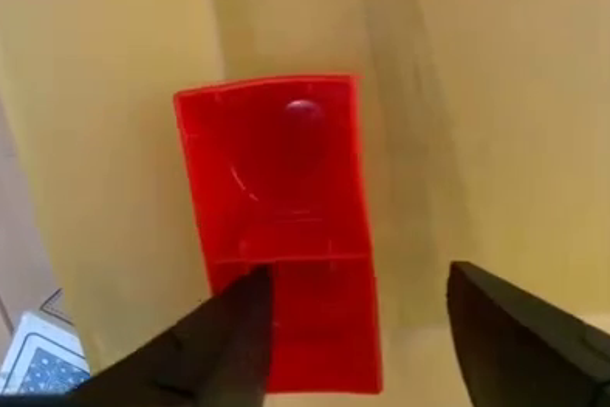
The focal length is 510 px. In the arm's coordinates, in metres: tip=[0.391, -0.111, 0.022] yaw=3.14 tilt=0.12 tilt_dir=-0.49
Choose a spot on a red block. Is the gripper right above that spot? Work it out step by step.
Red block: at (281, 225)
Going straight down, the gripper lands at: (372, 292)
Error right in the image ≈ -0.017 m
Error up in the image ≈ 0.018 m
Image right, in the arm's axes = (cos(yaw), sin(yaw)) = (cos(3.14), sin(3.14)) = (-1.000, 0.002)
Image up, in the arm's axes = (-sin(yaw), cos(yaw)) = (-0.002, -1.000)
Move = error right · image right + error up · image up = -0.017 · (-1.000, 0.002) + 0.018 · (-0.002, -1.000) = (0.017, -0.018) m
Target = tip + move = (0.391, -0.111) + (0.017, -0.018) = (0.408, -0.129) m
Length of the move = √(0.017² + (-0.018)²) = 0.025 m
Lined up (within 0.02 m)? 0.025 ≥ 0.02, so no
